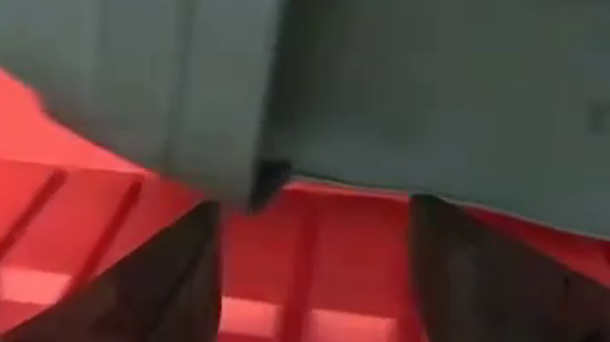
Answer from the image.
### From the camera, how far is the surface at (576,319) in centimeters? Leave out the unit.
6.6

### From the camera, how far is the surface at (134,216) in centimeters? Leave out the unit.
19.7

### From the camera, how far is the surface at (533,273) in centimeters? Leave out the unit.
7.7

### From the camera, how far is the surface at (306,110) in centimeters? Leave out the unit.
17.2

